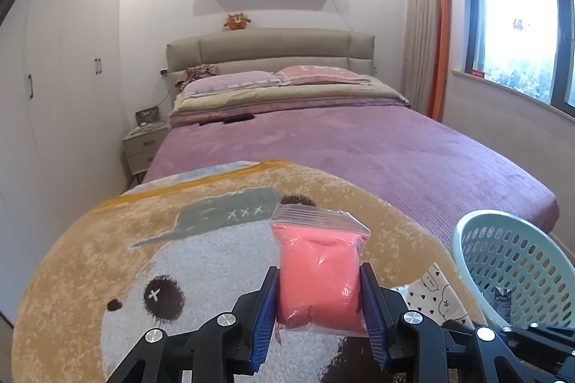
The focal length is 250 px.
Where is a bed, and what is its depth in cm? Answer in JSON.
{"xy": [401, 154], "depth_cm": 96.1}
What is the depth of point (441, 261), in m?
0.24
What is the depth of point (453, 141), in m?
1.17
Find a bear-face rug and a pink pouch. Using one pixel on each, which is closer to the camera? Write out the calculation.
Bear-face rug: at (119, 266), depth ≈ 20.9 cm
Pink pouch: at (321, 278), depth ≈ 10.7 cm
Comparison: 10.7 < 20.9
Closer: pink pouch
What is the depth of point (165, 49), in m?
1.51
